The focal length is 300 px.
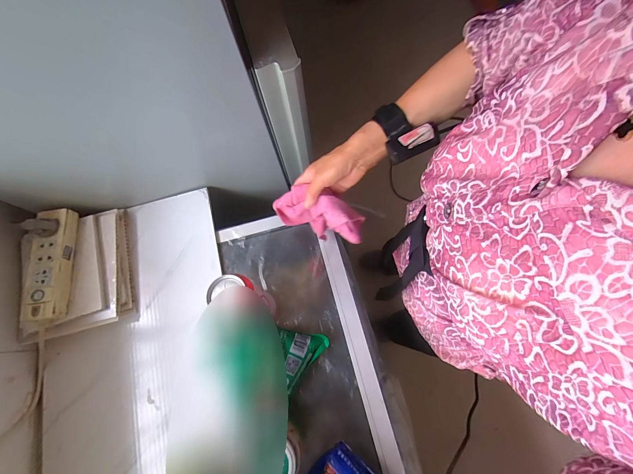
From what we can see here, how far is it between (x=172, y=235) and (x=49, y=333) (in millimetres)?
258

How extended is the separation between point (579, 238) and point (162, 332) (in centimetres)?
58.3

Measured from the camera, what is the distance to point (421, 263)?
424 millimetres

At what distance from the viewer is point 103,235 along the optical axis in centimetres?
57.3

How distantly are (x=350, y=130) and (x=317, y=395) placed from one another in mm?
2440

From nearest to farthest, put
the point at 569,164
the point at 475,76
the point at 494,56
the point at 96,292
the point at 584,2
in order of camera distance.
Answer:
the point at 569,164 < the point at 584,2 < the point at 494,56 < the point at 475,76 < the point at 96,292

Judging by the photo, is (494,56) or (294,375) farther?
(294,375)

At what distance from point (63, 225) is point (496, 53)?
2.324 feet

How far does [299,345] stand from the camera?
0.491 metres

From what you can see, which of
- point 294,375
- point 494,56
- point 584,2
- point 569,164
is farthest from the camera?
point 294,375

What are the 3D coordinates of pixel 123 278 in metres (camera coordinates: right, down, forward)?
(-0.360, 0.077, 0.558)

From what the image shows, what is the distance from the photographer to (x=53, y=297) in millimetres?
497

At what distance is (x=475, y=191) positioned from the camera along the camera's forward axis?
0.253m

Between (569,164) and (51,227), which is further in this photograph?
(51,227)

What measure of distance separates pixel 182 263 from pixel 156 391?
0.226 meters

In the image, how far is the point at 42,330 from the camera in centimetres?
51.2

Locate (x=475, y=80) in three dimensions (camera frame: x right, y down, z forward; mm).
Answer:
(197, -195, 371)

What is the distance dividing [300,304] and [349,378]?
0.152 m

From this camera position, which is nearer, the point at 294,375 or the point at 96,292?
the point at 294,375

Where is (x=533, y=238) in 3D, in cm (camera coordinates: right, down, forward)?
(15.1, 0.1, 20.8)

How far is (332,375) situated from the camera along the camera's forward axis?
511mm

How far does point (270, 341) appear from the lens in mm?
494

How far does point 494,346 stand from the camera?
254 mm
